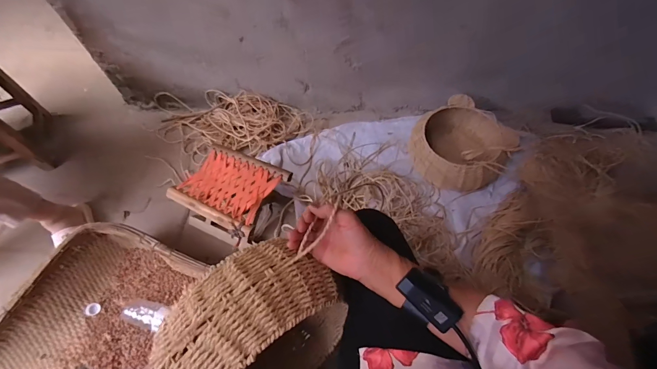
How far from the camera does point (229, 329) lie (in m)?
0.360

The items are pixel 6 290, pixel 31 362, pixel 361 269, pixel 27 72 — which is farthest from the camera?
pixel 27 72

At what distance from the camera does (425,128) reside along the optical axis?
3.625 ft

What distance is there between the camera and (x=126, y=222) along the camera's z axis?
106.0cm

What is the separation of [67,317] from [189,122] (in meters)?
0.777

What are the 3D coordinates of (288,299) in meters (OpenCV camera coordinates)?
(-0.050, 0.143, 0.393)

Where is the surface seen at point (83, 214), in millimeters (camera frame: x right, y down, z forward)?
(-821, 99, 1059)

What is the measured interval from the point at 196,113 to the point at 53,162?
0.567 m

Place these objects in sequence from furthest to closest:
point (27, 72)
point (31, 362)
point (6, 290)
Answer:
point (27, 72) → point (6, 290) → point (31, 362)

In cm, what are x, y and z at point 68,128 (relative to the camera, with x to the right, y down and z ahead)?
(-110.4, -24.0, 134.1)

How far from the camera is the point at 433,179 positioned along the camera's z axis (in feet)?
3.593

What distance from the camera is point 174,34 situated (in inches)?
42.20

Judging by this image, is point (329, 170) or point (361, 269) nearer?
point (361, 269)

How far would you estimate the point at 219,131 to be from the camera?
1241 mm

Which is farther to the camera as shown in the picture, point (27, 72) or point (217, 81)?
point (27, 72)

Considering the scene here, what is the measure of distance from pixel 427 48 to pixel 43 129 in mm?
1547

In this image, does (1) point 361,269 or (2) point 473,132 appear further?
(2) point 473,132

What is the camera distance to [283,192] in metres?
1.074

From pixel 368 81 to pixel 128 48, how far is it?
893 millimetres

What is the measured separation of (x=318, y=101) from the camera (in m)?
1.288

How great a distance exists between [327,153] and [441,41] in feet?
1.850

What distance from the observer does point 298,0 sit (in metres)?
0.927

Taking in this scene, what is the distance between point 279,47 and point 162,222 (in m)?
0.720
